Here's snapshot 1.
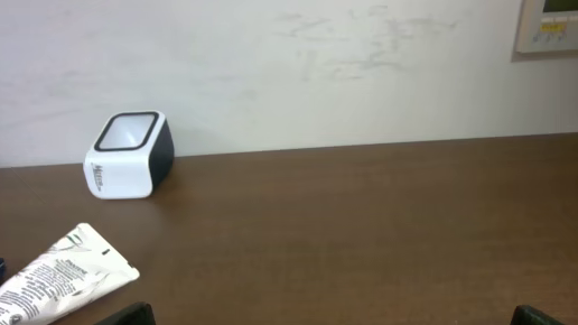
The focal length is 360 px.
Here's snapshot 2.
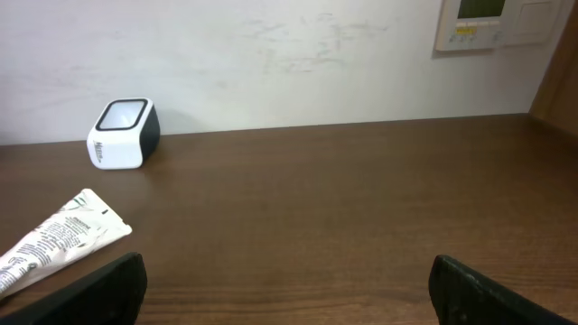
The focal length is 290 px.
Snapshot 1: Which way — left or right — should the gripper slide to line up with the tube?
left
